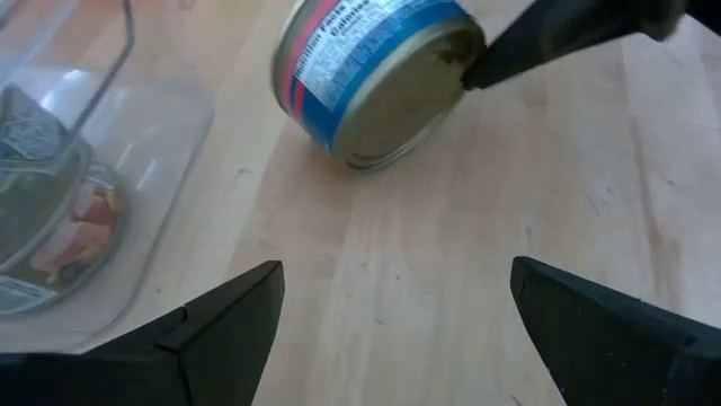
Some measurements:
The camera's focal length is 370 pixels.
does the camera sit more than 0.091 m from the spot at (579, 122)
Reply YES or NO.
YES
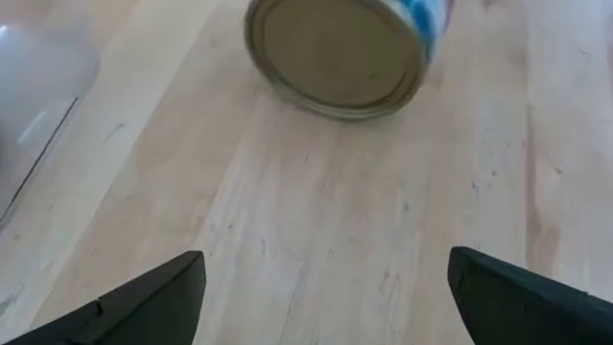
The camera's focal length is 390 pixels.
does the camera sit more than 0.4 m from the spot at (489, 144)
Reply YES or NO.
NO
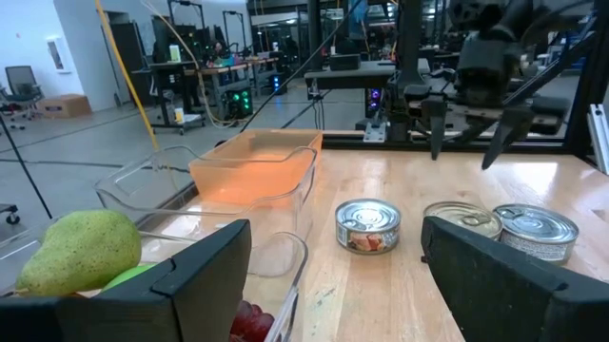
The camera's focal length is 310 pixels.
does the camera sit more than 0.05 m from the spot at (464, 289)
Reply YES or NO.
YES
